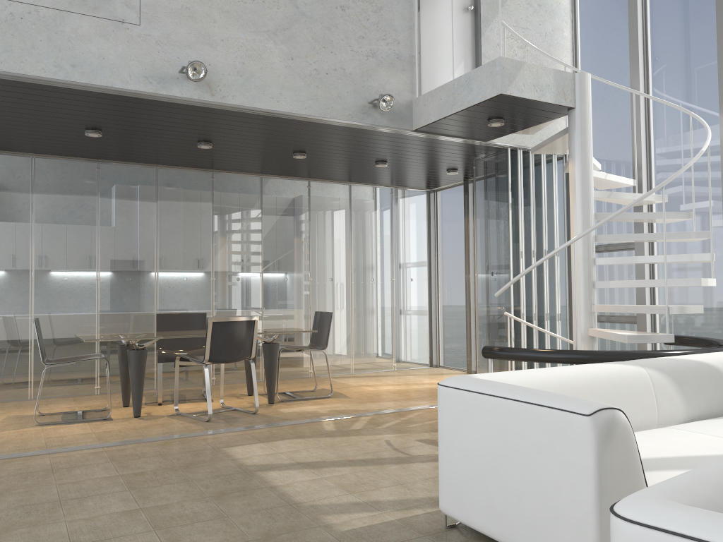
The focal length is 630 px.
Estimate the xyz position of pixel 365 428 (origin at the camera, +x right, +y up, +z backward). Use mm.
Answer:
(32, -1304, -5198)

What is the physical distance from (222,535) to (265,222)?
225 inches

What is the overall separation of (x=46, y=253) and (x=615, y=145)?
635 centimetres

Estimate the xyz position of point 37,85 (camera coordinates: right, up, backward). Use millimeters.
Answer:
(-2426, 1386, -4683)

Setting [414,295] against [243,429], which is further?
[414,295]

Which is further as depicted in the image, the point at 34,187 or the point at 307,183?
the point at 307,183

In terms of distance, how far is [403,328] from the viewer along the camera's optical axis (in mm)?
9199

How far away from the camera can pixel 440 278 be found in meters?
9.48

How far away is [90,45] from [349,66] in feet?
7.25

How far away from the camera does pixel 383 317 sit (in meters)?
9.04

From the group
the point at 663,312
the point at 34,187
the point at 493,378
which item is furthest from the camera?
the point at 34,187

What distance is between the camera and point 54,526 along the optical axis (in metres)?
3.03

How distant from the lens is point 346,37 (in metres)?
5.76

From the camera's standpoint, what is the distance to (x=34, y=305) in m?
6.90

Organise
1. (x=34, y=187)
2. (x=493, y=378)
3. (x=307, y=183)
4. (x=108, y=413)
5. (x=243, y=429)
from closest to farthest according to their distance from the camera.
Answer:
1. (x=493, y=378)
2. (x=243, y=429)
3. (x=108, y=413)
4. (x=34, y=187)
5. (x=307, y=183)

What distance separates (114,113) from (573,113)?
156 inches

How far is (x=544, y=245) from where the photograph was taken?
6.94 meters

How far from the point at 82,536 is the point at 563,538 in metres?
2.13

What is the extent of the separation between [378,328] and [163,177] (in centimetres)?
358

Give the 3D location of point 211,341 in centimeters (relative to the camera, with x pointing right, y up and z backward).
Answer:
(-134, -63, -557)

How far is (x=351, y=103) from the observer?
18.9ft

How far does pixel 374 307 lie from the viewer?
8.98 meters

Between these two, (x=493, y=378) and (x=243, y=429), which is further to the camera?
(x=243, y=429)
